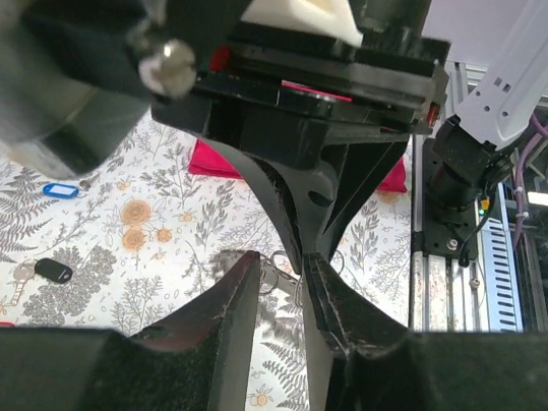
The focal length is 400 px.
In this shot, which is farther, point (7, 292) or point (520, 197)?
point (520, 197)

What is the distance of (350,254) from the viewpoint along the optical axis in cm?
50.5

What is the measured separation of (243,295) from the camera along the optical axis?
0.326 ft

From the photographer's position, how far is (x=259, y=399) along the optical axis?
16.16 inches

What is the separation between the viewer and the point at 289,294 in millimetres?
474

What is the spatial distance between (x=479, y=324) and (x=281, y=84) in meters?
0.472

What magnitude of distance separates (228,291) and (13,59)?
0.071 metres

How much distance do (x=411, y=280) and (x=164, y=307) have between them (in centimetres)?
30.3

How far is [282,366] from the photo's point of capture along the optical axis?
0.429 meters

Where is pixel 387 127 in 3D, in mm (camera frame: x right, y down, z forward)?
(37, -25, 125)

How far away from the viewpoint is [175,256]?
1.645 ft

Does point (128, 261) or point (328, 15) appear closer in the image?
point (328, 15)

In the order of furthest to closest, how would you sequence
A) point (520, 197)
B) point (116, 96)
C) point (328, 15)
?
point (520, 197) → point (328, 15) → point (116, 96)

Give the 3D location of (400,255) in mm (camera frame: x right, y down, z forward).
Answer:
(163, 65, 505)

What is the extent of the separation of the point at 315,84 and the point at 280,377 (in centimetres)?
39.5

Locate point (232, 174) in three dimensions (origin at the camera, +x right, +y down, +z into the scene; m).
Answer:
(-0.059, -0.044, 0.567)

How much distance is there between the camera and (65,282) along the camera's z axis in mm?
481

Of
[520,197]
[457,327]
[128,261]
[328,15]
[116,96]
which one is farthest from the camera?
[520,197]

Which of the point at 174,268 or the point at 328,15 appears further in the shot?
the point at 174,268

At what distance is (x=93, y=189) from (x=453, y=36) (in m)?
0.653

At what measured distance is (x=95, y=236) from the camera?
516 mm

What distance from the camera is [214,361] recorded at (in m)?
0.062
